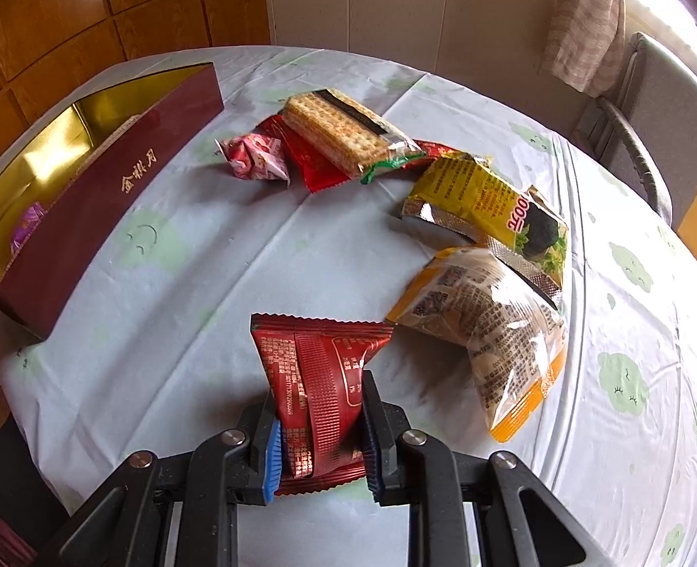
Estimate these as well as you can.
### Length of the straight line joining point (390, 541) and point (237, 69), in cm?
48.1 centimetres

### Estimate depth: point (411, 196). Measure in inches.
6.7 inches

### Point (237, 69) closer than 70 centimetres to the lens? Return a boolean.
True

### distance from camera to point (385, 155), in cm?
16.7 centimetres

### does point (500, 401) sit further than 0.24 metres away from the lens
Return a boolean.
False

